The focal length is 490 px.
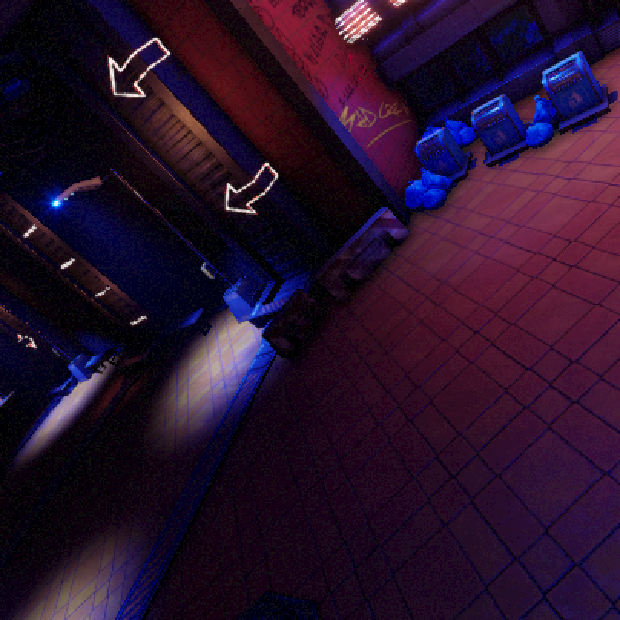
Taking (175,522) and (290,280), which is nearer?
(175,522)

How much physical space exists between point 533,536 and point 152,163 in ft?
38.9

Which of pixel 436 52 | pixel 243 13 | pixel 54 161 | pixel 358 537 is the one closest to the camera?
pixel 358 537

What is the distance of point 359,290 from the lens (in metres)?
11.8

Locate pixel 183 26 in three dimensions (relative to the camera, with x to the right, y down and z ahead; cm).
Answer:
(-287, -646, 1073)

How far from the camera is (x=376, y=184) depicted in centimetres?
1186

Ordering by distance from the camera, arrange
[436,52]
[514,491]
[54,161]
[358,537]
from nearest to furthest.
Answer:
[514,491], [358,537], [436,52], [54,161]

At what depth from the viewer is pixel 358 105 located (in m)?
12.5

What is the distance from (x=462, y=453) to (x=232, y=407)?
21.6 ft

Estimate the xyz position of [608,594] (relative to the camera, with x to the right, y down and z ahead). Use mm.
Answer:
(2749, 2588, 4667)

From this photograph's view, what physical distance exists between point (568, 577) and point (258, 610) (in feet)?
14.1

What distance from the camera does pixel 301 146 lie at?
12.0m

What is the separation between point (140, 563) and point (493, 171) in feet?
37.4

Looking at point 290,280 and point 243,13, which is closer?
point 243,13

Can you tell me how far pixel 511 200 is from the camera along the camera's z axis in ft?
32.7

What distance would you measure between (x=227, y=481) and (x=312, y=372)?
2.73 m

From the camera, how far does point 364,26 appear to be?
1246cm

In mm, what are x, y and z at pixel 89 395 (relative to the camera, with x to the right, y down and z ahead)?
(-9516, 3581, 22035)

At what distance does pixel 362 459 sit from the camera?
799cm

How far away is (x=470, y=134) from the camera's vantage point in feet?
42.8

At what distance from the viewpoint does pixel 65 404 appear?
2387cm

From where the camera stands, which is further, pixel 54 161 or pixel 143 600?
pixel 54 161

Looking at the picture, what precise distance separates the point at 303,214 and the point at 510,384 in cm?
784
